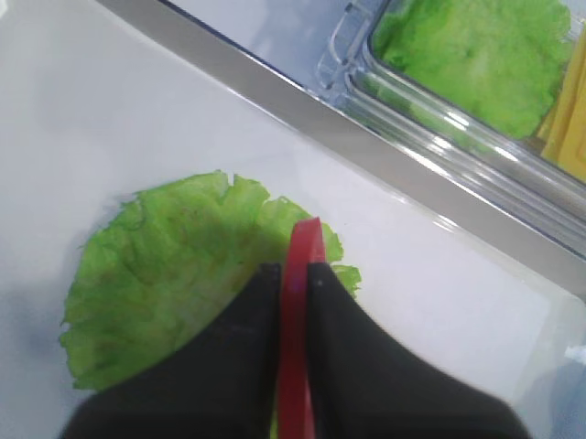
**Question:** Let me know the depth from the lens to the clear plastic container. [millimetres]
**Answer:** That's 187 mm.

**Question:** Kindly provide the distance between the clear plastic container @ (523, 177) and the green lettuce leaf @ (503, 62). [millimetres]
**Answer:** Close to 62 mm.

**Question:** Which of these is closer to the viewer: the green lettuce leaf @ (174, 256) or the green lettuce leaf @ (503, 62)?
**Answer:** Closer: the green lettuce leaf @ (174, 256)

